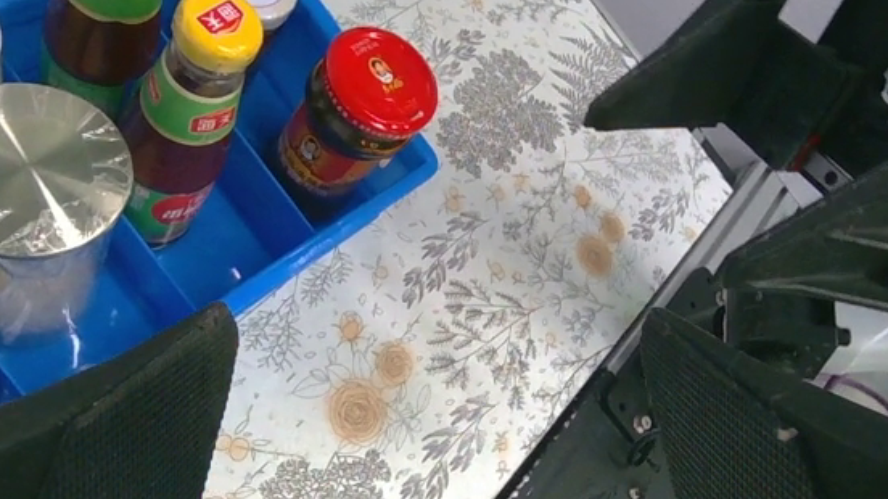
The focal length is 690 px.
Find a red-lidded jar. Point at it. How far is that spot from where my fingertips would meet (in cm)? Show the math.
Where the fingertips would meet: pixel (440, 317), depth ~ 14.9 cm
Red-lidded jar: pixel (369, 105), depth ~ 35.6 cm
Ahead = object depth - fingertip depth = 35.6 - 14.9 = 20.7 cm
Right of the fingertips ~ -4.0 cm
Down from the fingertips ~ -8.2 cm
Straight-line distance = sqrt(ahead**2 + right**2 + down**2) = sqrt(20.7**2 + (-4.0)**2 + (-8.2)**2) = 22.6 cm
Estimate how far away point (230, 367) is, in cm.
14.6
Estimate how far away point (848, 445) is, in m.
0.076
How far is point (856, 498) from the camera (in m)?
0.072
